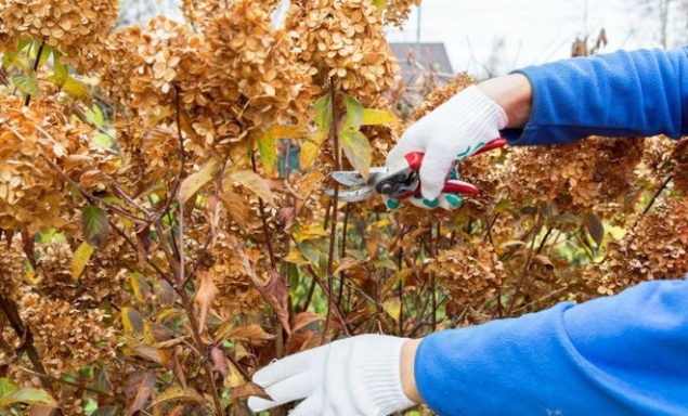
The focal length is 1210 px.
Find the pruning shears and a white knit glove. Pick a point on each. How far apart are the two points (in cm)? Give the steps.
Pruning shears: at (397, 179), depth ≈ 134.8 cm
White knit glove: at (449, 142), depth ≈ 132.0 cm
Gap in the image plane ≈ 6.8 cm
Depth gap = 134.8 − 132.0 = 2.8 cm
Total distance = √(gap in the image plane² + depth gap²) = √(6.8² + 2.8²) = 7.4 cm
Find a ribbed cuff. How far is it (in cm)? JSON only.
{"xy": [476, 112], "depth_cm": 134.9}
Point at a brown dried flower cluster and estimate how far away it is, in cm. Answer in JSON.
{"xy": [572, 172], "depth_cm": 138.8}
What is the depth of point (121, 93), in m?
1.363
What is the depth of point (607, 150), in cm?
146.2
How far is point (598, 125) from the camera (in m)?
1.398
